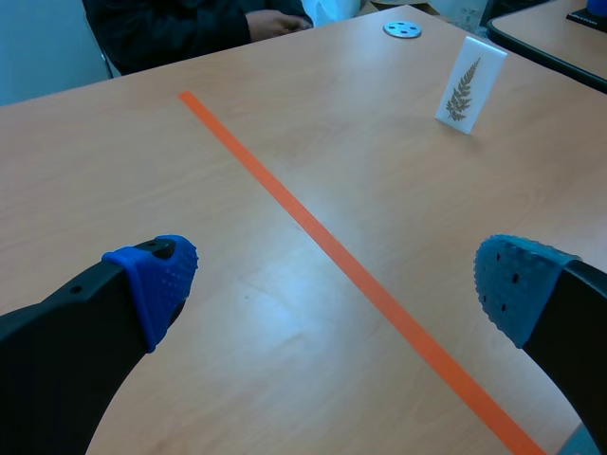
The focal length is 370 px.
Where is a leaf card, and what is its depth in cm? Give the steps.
Pixel: (467, 85)
Edge pixels: (450, 126), (488, 41)
Apparent span = √((488 - 450)² + (126 - 41)²) = 93 px
Real span ≈ 11.5 cm
Depth = focal length · real span / apparent span = 370 · 11.5 / 93 = 45.8 cm
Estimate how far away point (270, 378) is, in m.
0.295
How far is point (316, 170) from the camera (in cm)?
45.4
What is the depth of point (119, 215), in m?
0.393
